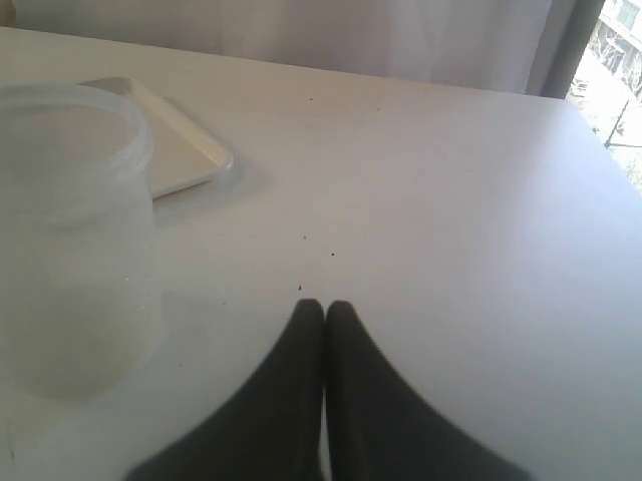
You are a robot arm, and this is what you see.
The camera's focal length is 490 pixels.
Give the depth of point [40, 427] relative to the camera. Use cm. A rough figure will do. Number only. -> 22
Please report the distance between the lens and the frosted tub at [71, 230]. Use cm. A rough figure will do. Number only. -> 18
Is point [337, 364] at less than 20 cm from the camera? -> yes
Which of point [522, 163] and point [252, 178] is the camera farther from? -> point [522, 163]
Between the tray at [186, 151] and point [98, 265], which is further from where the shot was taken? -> tray at [186, 151]
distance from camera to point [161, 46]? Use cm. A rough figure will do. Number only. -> 64
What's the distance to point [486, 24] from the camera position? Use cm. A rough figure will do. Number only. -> 61
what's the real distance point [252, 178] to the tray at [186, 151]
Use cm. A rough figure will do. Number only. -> 7
